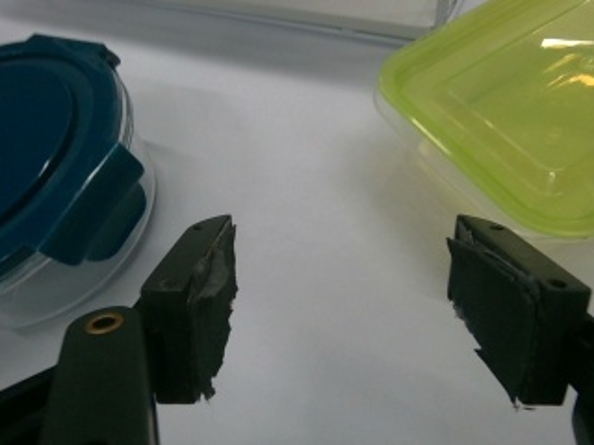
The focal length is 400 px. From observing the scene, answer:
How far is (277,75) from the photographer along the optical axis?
26.5 centimetres

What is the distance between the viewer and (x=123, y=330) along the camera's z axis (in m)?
0.07

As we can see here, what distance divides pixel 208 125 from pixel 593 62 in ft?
0.73

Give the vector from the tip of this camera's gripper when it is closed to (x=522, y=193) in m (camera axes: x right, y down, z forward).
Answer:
(0.067, -0.017, 0.027)

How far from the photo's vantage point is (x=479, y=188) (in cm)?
14.3

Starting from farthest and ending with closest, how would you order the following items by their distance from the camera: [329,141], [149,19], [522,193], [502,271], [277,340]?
[149,19] > [329,141] > [277,340] > [522,193] > [502,271]

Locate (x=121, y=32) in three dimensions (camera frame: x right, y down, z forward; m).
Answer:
(-0.141, -0.153, 0.326)

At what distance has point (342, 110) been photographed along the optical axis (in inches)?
9.40

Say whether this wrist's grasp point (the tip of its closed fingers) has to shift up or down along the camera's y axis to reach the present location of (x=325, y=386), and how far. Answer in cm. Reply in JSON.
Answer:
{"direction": "down", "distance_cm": 6.1}

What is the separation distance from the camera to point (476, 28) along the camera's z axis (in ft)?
0.61

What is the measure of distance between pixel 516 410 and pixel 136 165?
177 millimetres

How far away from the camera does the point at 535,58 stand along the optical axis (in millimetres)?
225

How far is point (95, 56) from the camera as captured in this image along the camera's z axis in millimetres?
196

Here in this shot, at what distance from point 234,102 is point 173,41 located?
0.304ft

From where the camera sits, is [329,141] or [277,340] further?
[329,141]

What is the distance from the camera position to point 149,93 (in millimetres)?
282

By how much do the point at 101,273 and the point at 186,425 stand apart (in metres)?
0.08

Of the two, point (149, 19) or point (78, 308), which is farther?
point (149, 19)

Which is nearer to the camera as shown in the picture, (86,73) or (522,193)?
(522,193)

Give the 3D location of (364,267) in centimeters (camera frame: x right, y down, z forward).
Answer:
(3.2, 2.1, 18.7)

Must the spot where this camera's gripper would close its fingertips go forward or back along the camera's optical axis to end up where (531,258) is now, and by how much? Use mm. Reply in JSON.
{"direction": "back", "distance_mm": 33}

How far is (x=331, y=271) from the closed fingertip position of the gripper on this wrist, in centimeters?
7.9

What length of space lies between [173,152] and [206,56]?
0.09 meters

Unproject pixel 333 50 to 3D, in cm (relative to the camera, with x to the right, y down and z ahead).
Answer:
(2.4, -11.4, 26.6)

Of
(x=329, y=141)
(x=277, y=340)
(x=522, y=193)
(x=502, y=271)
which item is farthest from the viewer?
(x=329, y=141)

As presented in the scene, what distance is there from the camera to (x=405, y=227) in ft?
0.63

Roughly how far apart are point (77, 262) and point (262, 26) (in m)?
0.22
